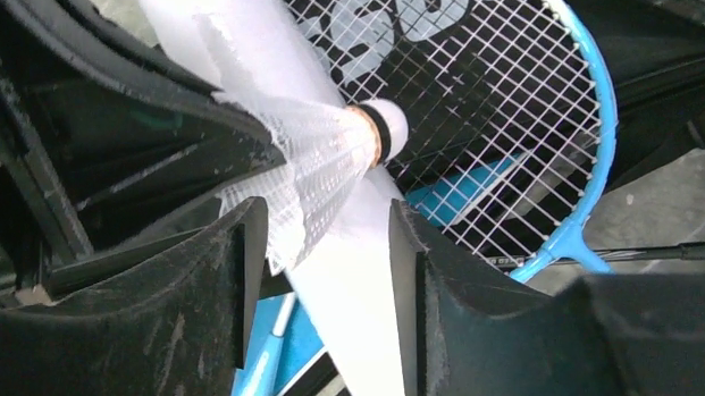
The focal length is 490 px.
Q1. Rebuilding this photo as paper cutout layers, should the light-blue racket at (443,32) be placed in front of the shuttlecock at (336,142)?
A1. no

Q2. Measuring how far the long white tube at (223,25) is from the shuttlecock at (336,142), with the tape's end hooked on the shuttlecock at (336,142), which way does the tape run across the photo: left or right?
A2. left

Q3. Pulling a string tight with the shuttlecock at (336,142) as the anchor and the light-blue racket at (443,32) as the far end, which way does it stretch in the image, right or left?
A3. right

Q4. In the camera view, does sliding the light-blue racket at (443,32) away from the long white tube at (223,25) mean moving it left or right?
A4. right

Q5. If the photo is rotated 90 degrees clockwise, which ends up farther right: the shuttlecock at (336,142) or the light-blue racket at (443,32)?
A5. the light-blue racket

